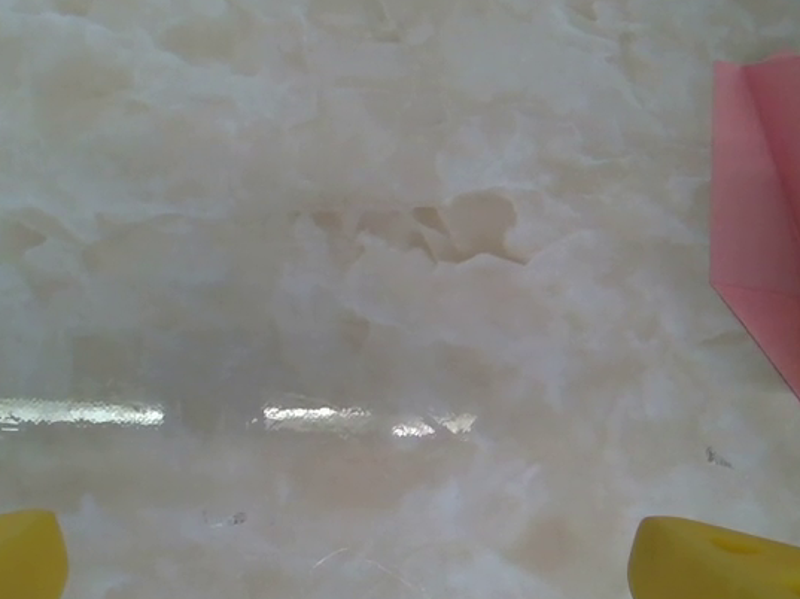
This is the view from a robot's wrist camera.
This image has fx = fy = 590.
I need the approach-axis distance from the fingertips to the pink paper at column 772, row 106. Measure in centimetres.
19.2 cm

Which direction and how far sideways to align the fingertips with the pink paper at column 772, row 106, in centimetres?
Right by 17.8 cm

